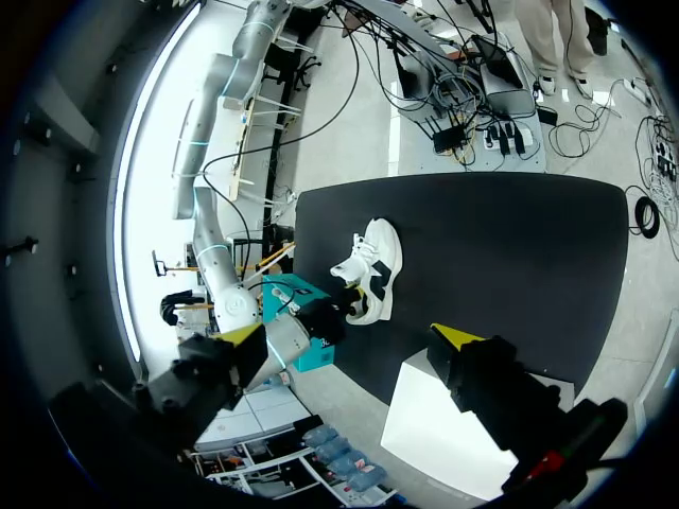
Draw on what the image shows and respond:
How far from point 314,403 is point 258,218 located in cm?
293.9

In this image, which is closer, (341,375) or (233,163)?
(341,375)

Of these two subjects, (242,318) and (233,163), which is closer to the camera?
(242,318)

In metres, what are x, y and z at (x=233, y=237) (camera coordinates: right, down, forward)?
(-1.730, -0.194, 3.203)

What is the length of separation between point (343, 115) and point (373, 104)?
1.497 feet

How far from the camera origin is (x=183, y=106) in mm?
2263

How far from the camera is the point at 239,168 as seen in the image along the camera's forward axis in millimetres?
2541

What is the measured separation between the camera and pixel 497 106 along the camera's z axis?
71.3 cm

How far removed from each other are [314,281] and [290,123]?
3134 mm

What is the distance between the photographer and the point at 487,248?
1.291 feet

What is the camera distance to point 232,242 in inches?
108.66

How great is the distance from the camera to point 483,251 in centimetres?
40.1

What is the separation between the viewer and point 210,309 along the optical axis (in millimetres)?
2612

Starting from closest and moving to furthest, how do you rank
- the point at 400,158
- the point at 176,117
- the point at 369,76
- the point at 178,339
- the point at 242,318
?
the point at 242,318 < the point at 400,158 < the point at 369,76 < the point at 176,117 < the point at 178,339

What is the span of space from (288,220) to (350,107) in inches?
66.80

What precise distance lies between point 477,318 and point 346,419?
2.394 m

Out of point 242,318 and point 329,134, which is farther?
point 329,134

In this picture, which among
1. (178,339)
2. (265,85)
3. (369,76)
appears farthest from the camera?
(265,85)

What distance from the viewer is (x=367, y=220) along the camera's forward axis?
0.679 m

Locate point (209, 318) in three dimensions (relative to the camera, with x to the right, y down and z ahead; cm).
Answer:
(-189.9, 97.7, 262.9)

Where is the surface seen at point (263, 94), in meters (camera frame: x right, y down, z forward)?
(-1.393, -2.668, 2.999)

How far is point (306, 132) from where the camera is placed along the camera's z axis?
2.641 metres

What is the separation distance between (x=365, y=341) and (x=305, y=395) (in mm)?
2800
